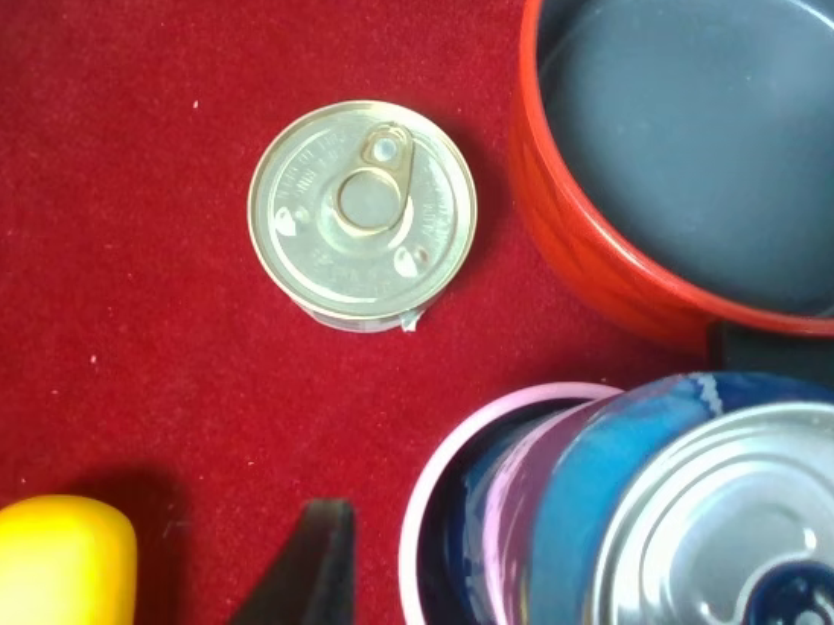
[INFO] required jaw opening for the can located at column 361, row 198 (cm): 6.6
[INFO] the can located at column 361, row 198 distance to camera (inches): 10.6
